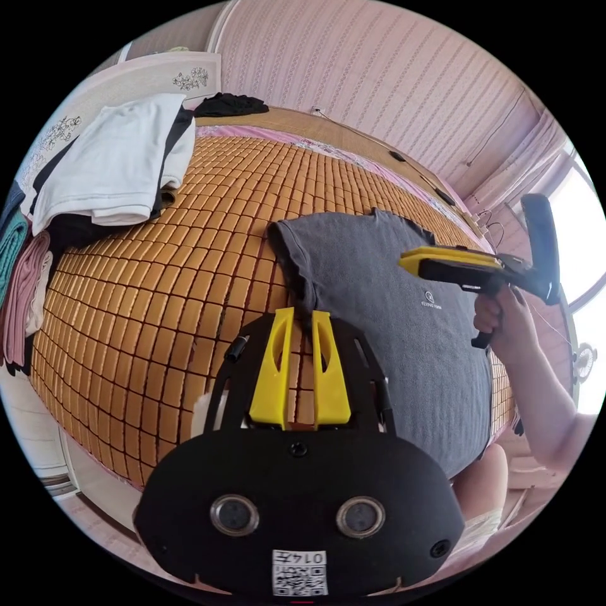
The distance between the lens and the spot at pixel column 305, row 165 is 38.2 cm.
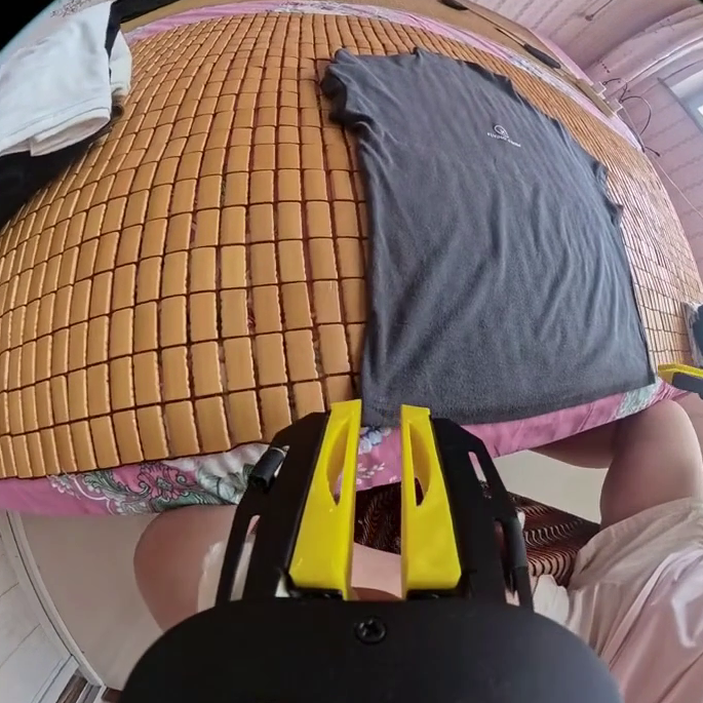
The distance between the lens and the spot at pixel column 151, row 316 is 19.3 cm.
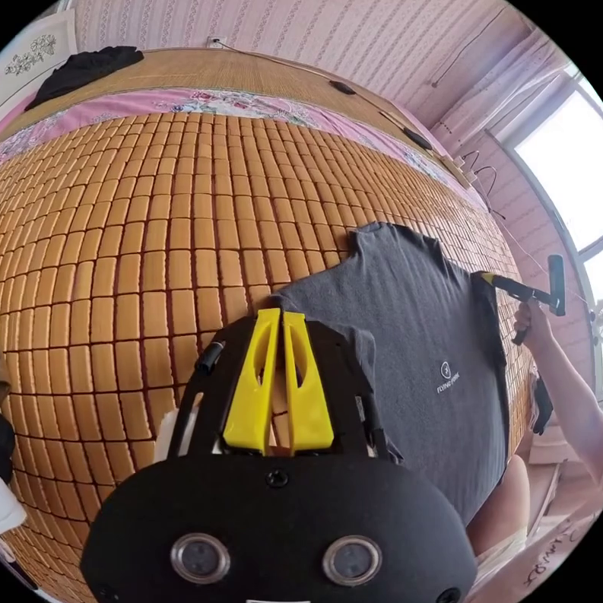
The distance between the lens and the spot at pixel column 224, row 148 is 25.2 cm.
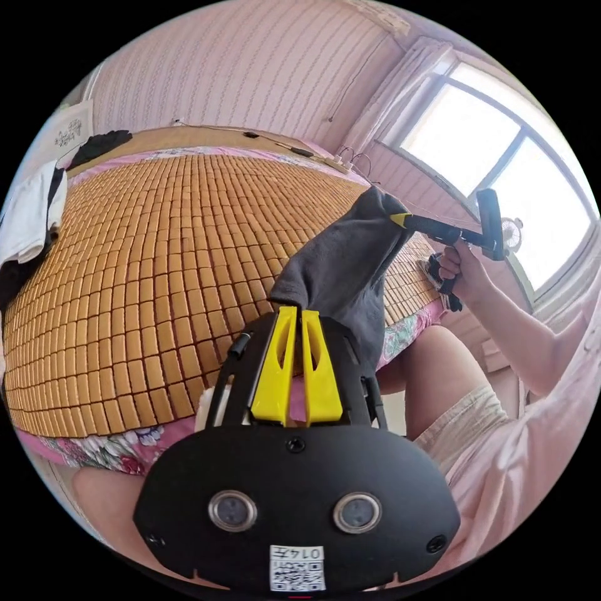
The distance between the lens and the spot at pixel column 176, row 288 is 22.0 cm.
